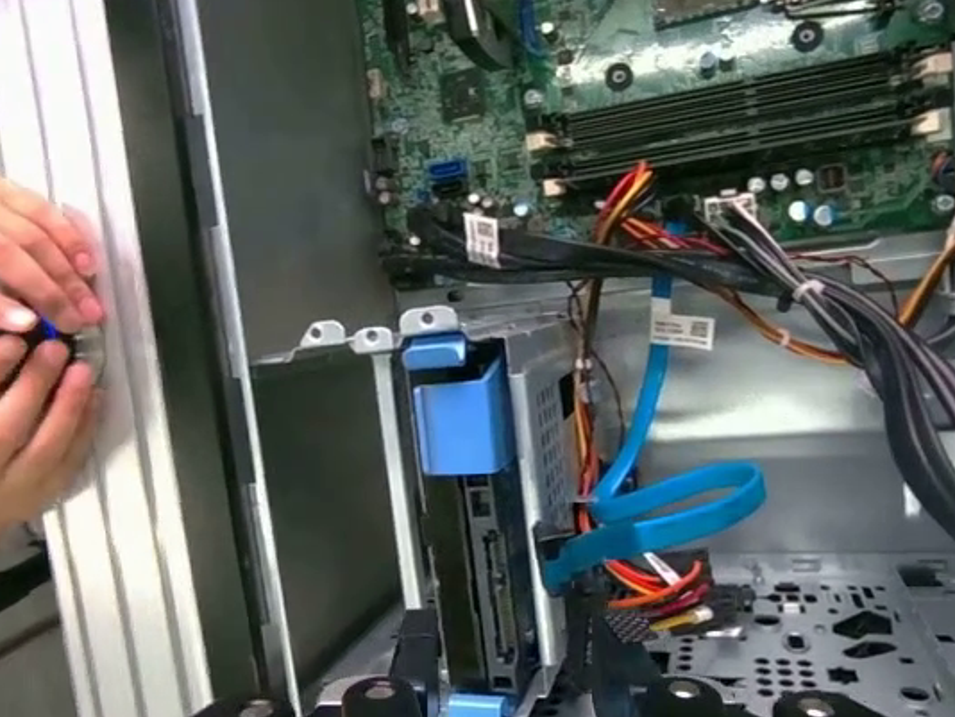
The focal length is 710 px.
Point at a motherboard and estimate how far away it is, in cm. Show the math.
Location: (542, 59)
Edge pixels: (367, 85), (952, 85)
Span in the image = 952 - 367 = 585 px
Actual span ≈ 24.2 cm
Depth = focal length * actual span / span in the image = 710 * 24.2 / 585 = 29.4 cm
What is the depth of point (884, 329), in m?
0.222
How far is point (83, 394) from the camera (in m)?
0.427
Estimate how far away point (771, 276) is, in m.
0.241
